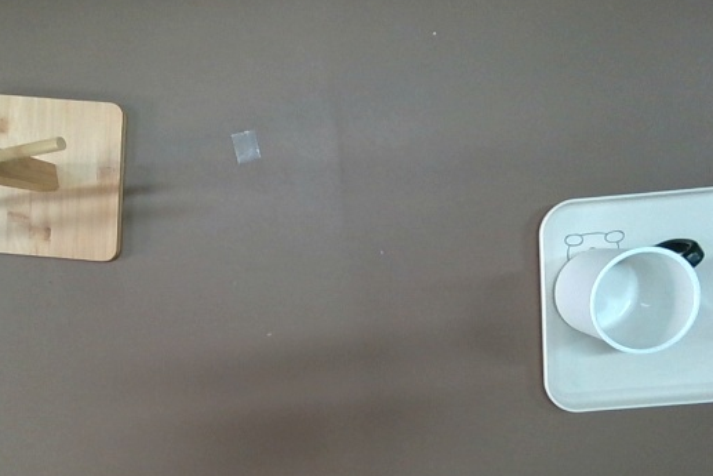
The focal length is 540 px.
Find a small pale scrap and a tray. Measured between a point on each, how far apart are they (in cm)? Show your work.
Small pale scrap: pixel (247, 149), depth ≈ 54.3 cm
Tray: pixel (588, 375), depth ≈ 55.3 cm
Difference in the image plane ≈ 42.3 cm
Depth difference = 55.3 - 54.3 = 1.0 cm
Straight-line distance = √(difference in the image plane² + depth difference²) = √(42.3² + 1.0²) = 42.3 cm
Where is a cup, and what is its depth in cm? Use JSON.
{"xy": [633, 300], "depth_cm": 54.7}
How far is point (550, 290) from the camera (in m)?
0.547
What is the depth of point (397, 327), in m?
0.558
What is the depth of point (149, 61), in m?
0.536
